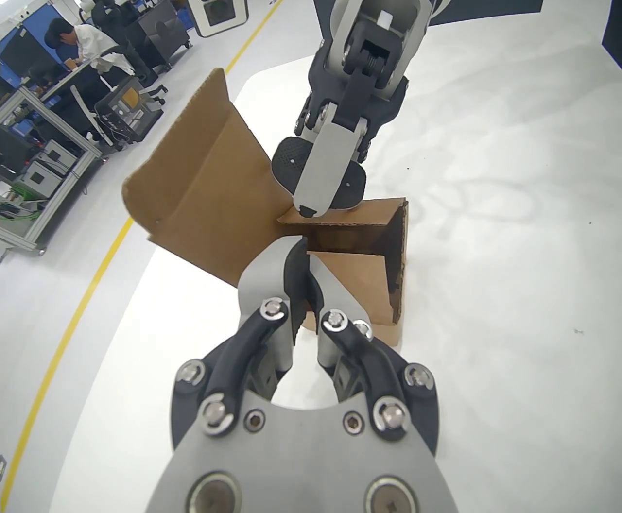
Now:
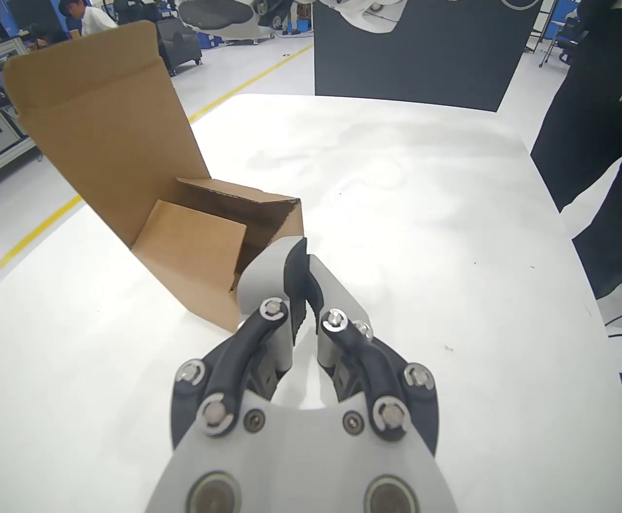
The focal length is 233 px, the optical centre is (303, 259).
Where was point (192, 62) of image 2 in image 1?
[182, 47]
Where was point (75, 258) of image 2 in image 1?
[171, 297]
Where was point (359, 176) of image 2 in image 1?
[423, 139]
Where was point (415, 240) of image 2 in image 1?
[514, 207]
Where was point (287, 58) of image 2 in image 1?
[275, 5]
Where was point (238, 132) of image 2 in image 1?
[269, 122]
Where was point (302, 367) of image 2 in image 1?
hidden
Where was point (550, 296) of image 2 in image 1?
out of view
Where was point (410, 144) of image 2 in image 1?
[471, 80]
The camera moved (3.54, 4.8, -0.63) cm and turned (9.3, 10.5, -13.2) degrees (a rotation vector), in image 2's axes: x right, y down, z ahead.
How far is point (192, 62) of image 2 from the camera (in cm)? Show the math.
In image 1: (182, 47)
Lens distortion: too large to triangulate
Depth ≈ 377.3 cm
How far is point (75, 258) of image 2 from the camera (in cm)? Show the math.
In image 1: (171, 297)
Lens distortion: too large to triangulate
Depth ≈ 25.5 cm
